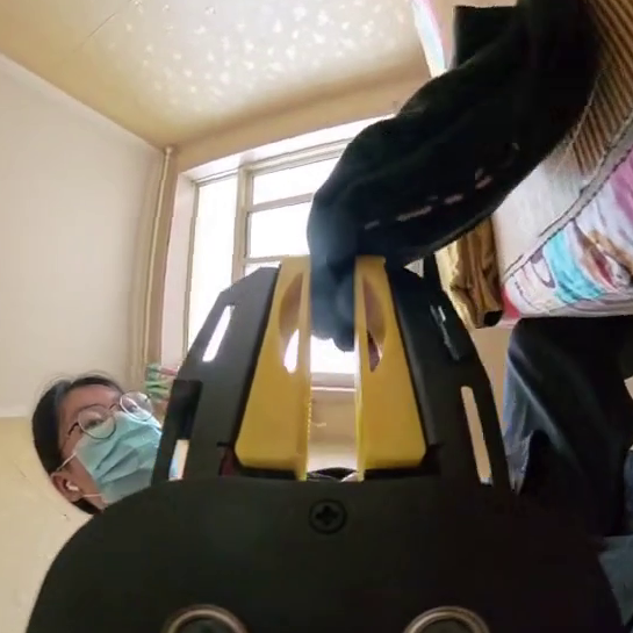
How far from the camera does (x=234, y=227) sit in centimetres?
266.4

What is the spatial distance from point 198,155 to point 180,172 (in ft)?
0.804

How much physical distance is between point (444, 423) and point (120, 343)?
9.771 feet

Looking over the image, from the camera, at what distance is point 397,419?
70 millimetres

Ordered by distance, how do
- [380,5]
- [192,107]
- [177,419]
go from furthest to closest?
[192,107], [380,5], [177,419]

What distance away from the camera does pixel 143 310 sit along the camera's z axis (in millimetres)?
2619

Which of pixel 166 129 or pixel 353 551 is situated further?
pixel 166 129

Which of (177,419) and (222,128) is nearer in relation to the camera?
(177,419)

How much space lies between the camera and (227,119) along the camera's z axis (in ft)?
7.860

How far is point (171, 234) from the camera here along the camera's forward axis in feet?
8.765

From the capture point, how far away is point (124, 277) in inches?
99.74

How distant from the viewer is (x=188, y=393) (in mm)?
74

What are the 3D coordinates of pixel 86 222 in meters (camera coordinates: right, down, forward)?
(-1.853, -0.687, 2.157)

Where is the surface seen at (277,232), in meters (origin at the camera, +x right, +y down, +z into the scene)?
(-0.323, -0.669, 2.550)

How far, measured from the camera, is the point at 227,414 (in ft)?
0.231

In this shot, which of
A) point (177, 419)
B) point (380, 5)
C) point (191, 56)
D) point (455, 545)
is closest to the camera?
point (455, 545)

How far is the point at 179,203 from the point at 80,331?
143.1 centimetres

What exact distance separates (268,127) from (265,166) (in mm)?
358

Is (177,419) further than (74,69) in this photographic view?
No

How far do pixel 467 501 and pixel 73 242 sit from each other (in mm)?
2840

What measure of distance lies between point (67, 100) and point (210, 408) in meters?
3.124

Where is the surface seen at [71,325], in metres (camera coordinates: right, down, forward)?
(-1.874, 0.132, 2.104)

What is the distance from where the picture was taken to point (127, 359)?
257.0 centimetres
